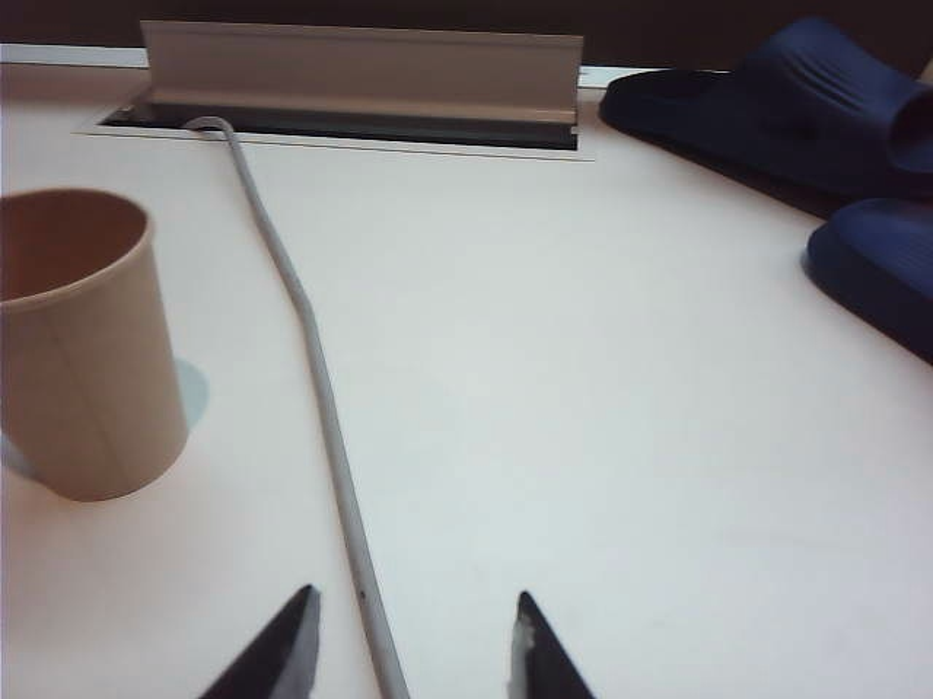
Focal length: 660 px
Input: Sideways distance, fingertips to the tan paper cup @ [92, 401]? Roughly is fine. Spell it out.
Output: eleven centimetres to the left
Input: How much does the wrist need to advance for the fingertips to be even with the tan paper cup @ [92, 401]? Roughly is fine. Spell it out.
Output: eleven centimetres
